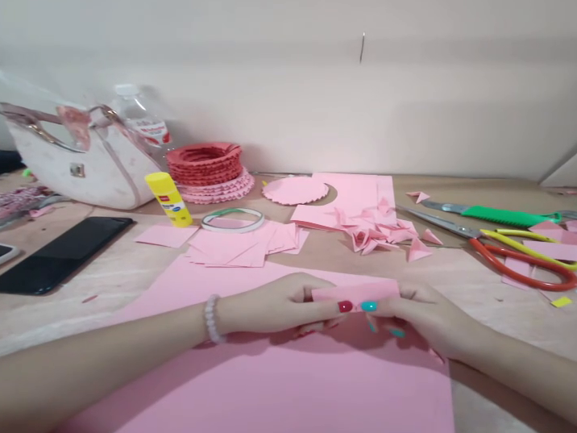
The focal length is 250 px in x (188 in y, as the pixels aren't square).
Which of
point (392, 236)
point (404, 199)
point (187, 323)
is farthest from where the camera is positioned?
point (404, 199)

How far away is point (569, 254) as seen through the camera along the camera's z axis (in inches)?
12.00

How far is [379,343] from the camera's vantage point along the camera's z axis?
238 millimetres

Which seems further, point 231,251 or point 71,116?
point 71,116

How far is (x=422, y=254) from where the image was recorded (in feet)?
1.077

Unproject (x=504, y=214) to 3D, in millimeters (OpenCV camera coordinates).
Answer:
(323, -3, 355)

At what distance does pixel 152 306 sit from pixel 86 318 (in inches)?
2.51

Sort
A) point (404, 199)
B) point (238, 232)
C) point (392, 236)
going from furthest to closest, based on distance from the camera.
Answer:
point (404, 199) → point (238, 232) → point (392, 236)

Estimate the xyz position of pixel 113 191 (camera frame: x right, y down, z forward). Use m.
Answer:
(-0.276, -0.055, 0.422)

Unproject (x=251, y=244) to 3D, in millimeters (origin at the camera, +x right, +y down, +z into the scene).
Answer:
(-50, 52, 362)

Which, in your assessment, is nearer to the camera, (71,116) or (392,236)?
(392,236)

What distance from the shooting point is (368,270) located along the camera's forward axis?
31.4 centimetres

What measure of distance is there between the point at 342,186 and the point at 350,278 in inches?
11.31

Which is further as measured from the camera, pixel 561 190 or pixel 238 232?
pixel 561 190

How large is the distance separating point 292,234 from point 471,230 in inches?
10.16

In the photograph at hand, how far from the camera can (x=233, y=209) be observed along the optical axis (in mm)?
442

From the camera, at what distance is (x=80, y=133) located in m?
0.416

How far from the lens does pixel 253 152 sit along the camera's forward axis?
0.524 m

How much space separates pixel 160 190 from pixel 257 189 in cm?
18.5

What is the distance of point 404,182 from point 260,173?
0.301 metres

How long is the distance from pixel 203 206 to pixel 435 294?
1.253ft

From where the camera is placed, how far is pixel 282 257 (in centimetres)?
34.1

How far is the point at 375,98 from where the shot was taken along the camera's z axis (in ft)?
1.362
